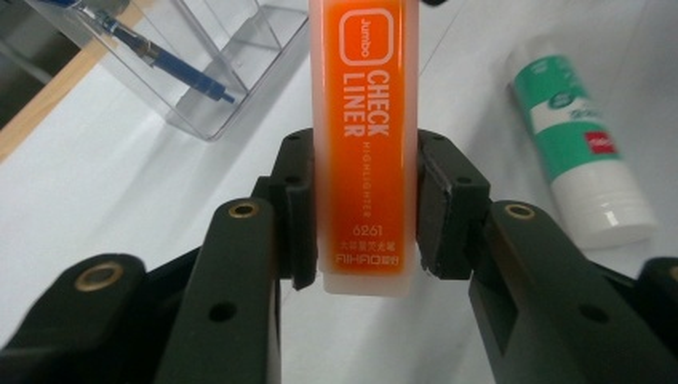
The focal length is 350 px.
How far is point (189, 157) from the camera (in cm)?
22.9
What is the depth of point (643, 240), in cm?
13.3
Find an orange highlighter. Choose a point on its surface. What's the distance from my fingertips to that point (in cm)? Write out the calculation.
Where the fingertips would meet: pixel (354, 177), depth ~ 10.8 cm
Orange highlighter: pixel (363, 29), depth ~ 8.0 cm
Forward = object depth - fingertip depth = 8.0 - 10.8 = -2.8 cm
Right of the fingertips ~ 0.1 cm
Down from the fingertips ~ -3.3 cm
Straight-line distance = sqrt(forward**2 + right**2 + down**2) = sqrt((-2.8)**2 + 0.1**2 + (-3.3)**2) = 4.3 cm
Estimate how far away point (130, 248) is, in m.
0.209
